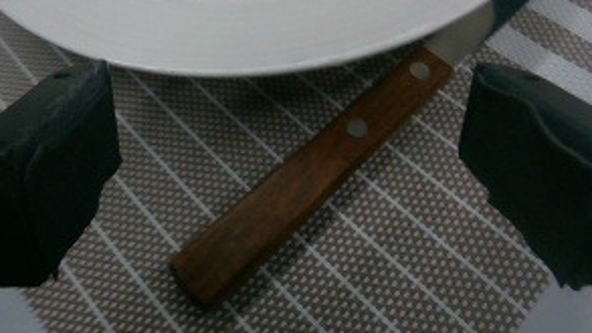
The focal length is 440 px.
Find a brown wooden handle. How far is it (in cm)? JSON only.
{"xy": [221, 259], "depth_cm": 11.5}
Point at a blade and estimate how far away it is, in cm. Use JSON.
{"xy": [457, 39], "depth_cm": 14.4}
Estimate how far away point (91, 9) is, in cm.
12.4
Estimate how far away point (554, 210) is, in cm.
7.3
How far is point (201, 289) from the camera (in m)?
0.112
